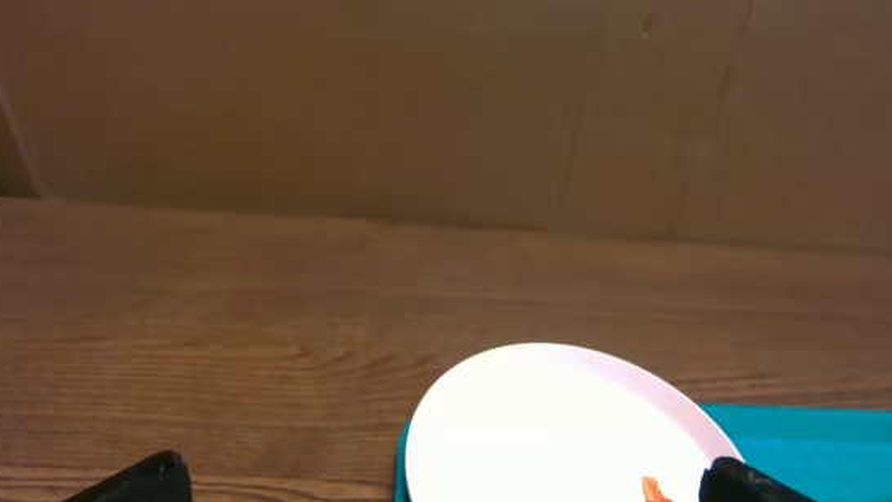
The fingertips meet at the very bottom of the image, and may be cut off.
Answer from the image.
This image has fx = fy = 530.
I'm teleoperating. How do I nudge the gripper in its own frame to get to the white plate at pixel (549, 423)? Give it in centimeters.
Right 6.3 cm, then down 14.2 cm, then forward 18.6 cm
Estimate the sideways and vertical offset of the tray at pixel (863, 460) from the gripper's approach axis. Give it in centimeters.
Right 26.9 cm, then down 17.3 cm
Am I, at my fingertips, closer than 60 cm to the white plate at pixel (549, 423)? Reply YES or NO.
YES
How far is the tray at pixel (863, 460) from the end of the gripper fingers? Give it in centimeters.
Approximately 37.0 cm
